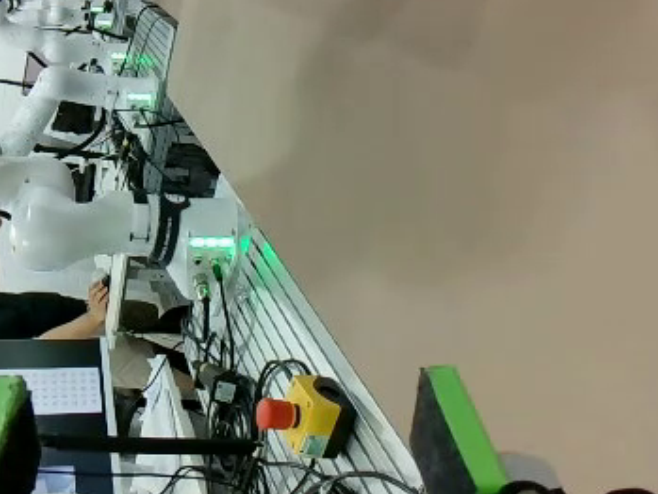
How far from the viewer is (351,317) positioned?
52.6 centimetres

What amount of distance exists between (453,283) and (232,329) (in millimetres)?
803

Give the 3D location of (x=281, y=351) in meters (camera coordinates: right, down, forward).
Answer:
(-0.067, 0.154, 0.995)

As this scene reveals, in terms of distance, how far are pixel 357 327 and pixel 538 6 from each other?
0.27m

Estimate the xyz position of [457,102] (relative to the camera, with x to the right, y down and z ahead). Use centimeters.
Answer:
(8.4, -9.2, 43.0)

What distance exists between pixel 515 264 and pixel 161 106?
199.8 cm

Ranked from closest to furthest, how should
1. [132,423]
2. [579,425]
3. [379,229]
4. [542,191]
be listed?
1. [579,425]
2. [542,191]
3. [379,229]
4. [132,423]

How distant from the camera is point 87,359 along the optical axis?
1.48 metres

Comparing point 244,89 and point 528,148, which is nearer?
point 528,148

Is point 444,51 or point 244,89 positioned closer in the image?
point 444,51

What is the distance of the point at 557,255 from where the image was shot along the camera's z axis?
341mm

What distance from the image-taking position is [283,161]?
2.239 ft

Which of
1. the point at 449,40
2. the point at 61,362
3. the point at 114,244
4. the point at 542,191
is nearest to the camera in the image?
the point at 542,191

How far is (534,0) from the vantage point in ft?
1.20

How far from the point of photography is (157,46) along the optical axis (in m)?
2.43

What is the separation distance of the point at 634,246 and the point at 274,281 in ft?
2.57

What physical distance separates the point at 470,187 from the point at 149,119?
1.98 metres

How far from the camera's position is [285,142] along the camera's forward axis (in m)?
0.68

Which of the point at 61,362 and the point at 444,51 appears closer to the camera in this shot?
the point at 444,51

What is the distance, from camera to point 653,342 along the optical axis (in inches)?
11.03

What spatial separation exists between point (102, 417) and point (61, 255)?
1.472 ft

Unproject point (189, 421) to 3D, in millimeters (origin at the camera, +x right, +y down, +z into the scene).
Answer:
(-264, 340, 1277)

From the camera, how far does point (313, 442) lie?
31.46 inches
